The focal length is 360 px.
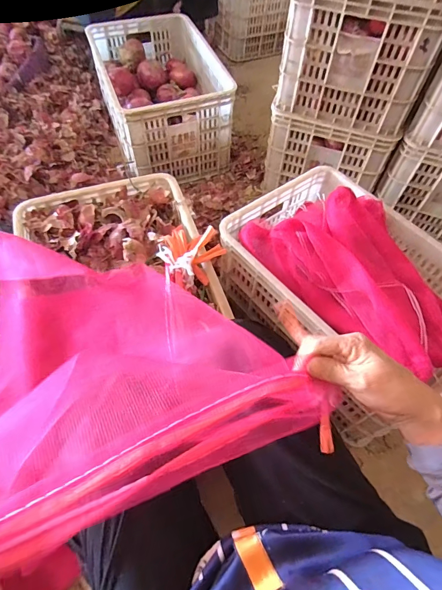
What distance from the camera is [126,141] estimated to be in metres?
1.11

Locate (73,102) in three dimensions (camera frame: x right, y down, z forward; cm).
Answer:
(-55.8, -72.6, 136.7)

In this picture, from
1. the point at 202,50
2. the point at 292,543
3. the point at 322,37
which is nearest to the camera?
the point at 292,543

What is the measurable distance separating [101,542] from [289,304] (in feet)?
1.53

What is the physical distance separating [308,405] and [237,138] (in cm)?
120.5

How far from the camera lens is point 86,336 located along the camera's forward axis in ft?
2.04

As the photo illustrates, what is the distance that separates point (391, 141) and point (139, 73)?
2.900ft

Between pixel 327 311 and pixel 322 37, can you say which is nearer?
pixel 327 311

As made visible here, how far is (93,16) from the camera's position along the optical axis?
137.1 centimetres

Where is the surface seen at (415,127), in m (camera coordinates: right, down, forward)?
(0.498, -0.428, 0.926)

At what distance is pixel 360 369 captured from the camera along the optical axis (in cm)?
35.4

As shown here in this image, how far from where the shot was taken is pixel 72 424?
0.37 meters

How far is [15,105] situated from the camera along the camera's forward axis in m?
1.40

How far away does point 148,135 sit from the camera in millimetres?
1081

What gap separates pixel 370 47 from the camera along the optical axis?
2.677ft

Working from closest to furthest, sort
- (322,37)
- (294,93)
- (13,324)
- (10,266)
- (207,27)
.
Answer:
1. (13,324)
2. (10,266)
3. (322,37)
4. (294,93)
5. (207,27)

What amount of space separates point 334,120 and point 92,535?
3.380 ft

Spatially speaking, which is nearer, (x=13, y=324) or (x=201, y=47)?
(x=13, y=324)

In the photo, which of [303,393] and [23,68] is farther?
[23,68]

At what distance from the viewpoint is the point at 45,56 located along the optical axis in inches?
62.15

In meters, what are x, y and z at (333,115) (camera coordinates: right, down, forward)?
(0.300, -0.477, 0.962)

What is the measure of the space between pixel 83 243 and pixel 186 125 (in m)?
0.58

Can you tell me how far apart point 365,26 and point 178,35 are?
844 mm
